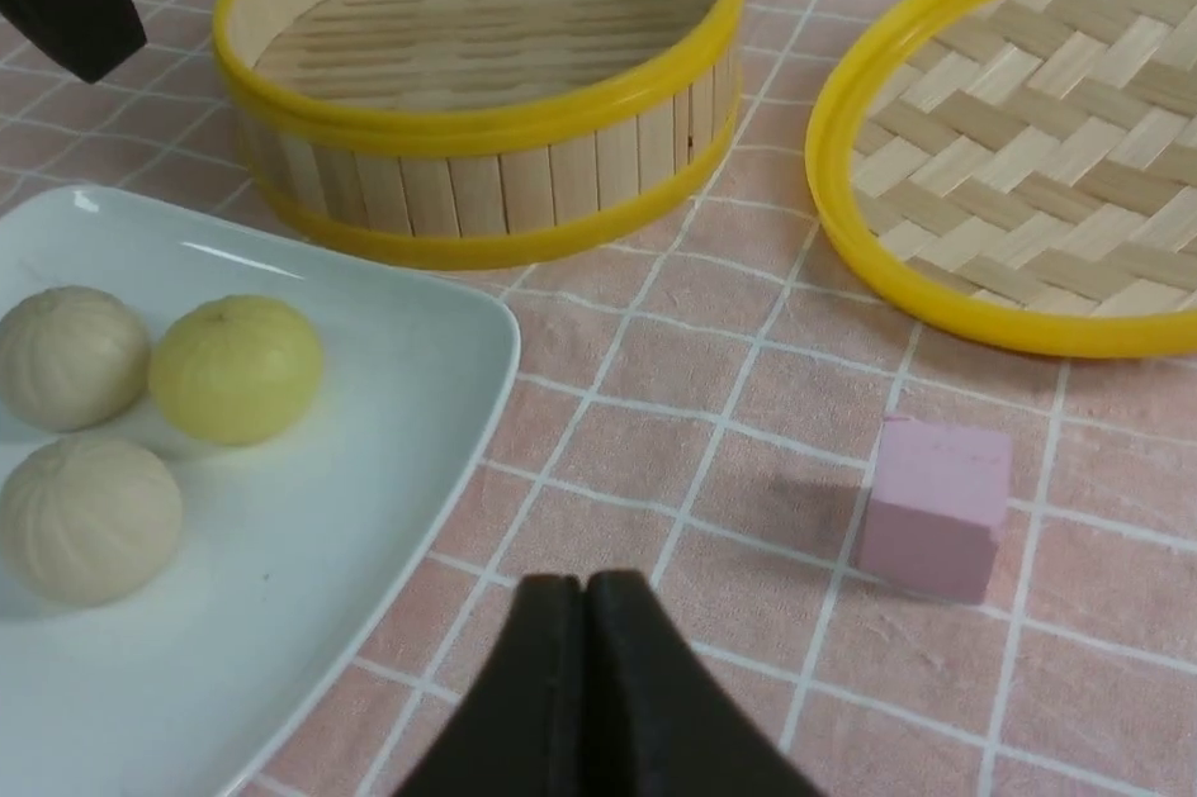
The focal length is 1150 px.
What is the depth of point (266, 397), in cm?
36.4
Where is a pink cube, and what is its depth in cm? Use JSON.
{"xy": [933, 520], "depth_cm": 30.5}
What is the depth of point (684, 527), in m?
0.350
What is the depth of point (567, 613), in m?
0.104
